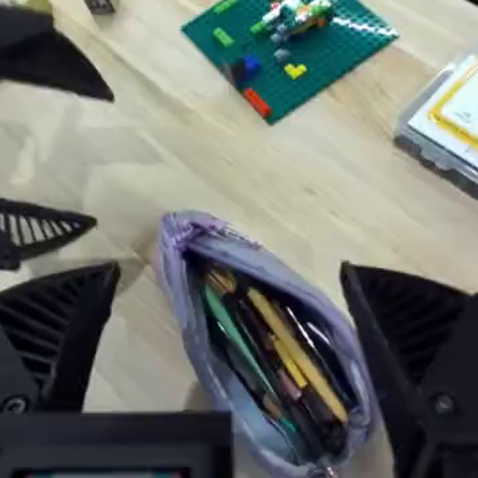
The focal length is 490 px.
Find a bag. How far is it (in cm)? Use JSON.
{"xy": [197, 236], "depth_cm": 33.5}
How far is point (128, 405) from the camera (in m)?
0.394
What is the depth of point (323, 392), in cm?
34.5
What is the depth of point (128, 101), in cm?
50.8
